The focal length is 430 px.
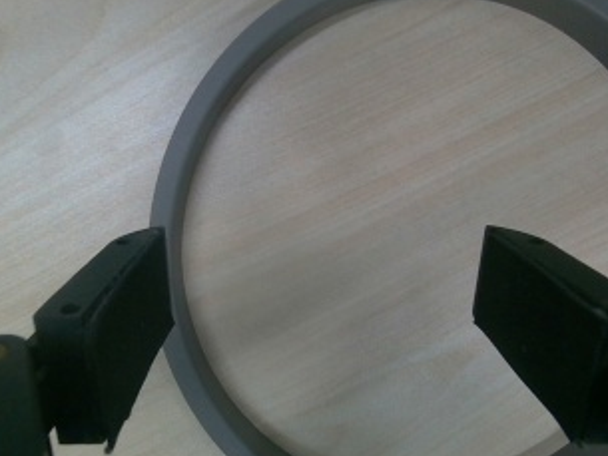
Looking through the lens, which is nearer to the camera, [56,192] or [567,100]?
[56,192]

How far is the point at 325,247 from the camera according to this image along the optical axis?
0.531 feet

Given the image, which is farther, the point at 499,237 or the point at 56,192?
the point at 56,192

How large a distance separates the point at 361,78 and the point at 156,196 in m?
0.09

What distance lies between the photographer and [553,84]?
0.556ft

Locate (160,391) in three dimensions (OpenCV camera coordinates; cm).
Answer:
(-5.3, 6.0, 15.6)

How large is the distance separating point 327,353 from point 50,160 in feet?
0.40

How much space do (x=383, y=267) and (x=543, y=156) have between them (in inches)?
2.98

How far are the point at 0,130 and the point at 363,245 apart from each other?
135 mm

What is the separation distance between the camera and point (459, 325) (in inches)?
6.74

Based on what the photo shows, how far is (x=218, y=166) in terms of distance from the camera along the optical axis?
15.4 centimetres

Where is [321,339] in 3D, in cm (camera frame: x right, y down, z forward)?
(0.7, 4.2, 16.4)

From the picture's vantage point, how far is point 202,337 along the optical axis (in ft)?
0.52

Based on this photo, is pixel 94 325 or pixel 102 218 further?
pixel 102 218

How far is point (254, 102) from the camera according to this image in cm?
15.4

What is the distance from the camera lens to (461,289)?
0.559 feet

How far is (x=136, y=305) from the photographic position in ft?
0.27
